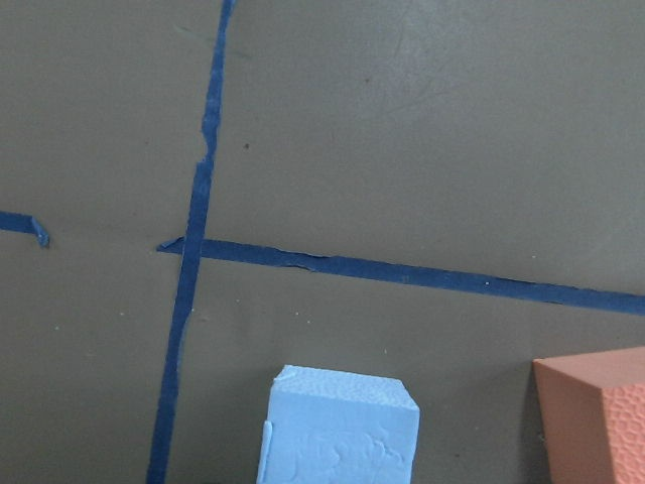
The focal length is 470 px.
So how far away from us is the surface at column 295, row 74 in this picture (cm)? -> 24.6cm.
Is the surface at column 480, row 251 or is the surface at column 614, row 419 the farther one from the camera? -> The surface at column 480, row 251.
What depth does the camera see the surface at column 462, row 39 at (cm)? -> 24.4cm.
